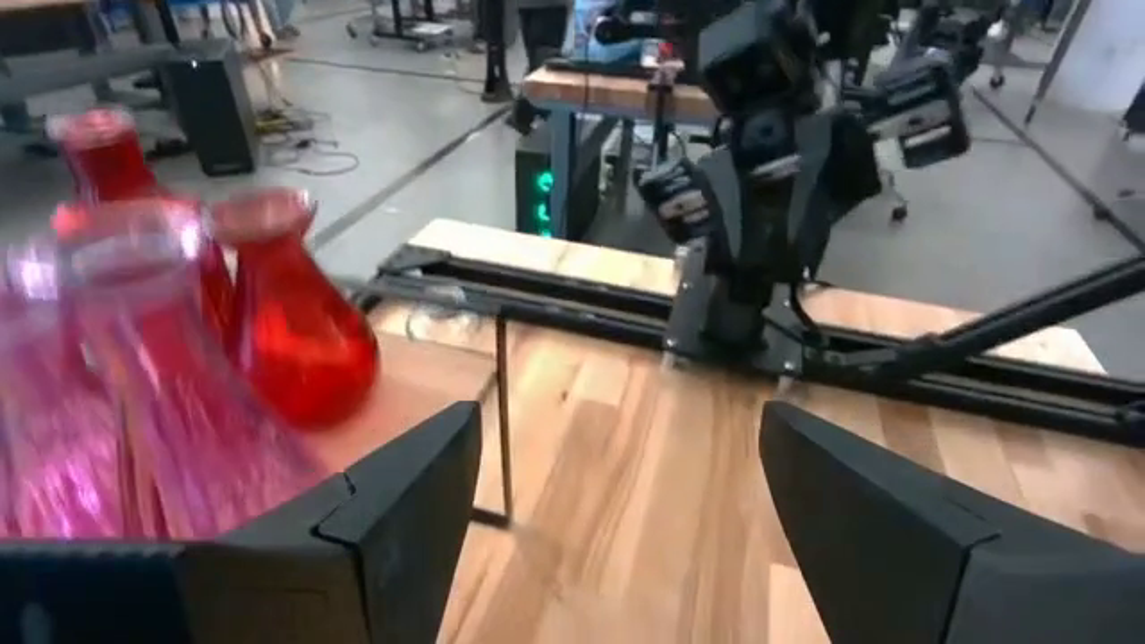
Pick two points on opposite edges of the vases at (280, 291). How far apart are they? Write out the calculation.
Real span ~ 10.7 cm
Edge pixels: (236, 195), (341, 422)
Span in the image = sqrt((341 - 236)**2 + (422 - 195)**2) = 250 px
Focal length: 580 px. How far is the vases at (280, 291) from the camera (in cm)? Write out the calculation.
Depth = focal length * real span / span in the image = 580 * 10.7 / 250 = 24.8 cm
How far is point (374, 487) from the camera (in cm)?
7.0
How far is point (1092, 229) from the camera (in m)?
2.818
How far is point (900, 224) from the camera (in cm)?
279.0
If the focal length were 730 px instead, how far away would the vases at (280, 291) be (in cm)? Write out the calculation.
Depth = focal length * real span / span in the image = 730 * 10.7 / 250 = 31.2 cm
